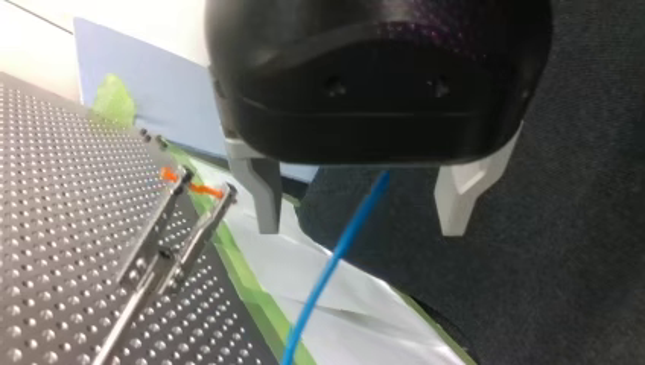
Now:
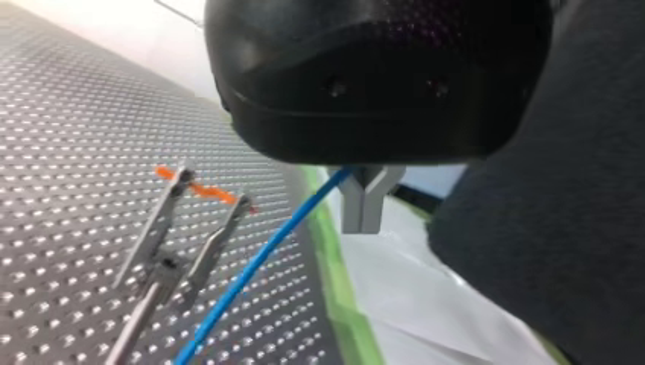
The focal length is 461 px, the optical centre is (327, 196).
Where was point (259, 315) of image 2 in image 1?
[181, 306]
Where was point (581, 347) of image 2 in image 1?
[430, 294]
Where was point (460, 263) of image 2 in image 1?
[329, 239]
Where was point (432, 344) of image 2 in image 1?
[324, 309]
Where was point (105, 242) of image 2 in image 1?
[17, 257]
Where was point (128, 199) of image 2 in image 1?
[22, 212]
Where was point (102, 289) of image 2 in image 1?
[32, 302]
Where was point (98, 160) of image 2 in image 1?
out of view
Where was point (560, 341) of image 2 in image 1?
[414, 292]
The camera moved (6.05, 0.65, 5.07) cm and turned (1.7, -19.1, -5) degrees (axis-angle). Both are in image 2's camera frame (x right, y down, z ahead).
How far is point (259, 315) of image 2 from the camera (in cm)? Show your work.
Same point in image 1: (181, 306)
Lens distortion: small
With the camera's turn undone = (181, 306) rotated by (-1.7, 19.1, 5) degrees = (330, 309)
Disparity in x = 330 - 259 = 71 px
Pixels from centre = 330 - 327 = 3 px
Depth = (focal length * move right - pixels from centre * move ahead) / disparity = (461 * 6.05 - 3 * 5.07) / 71 = (2789.05 - 15.21) / 71 = 2773.84 / 71 = 39.1 cm
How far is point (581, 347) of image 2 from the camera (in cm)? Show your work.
Same point in image 1: (430, 294)
Lens distortion: small
With the camera's turn undone = (430, 294) rotated by (-1.7, 19.1, 5) degrees = (601, 341)
Disparity in x = 601 - 581 = 20 px
Pixels from centre = 601 - 327 = 274 px
Depth = (focal length * move right - pixels from centre * move ahead) / disparity = (461 * 6.05 - 274 * 5.07) / 20 = (2789.05 - 1389.18) / 20 = 1399.87 / 20 = 70.0 cm
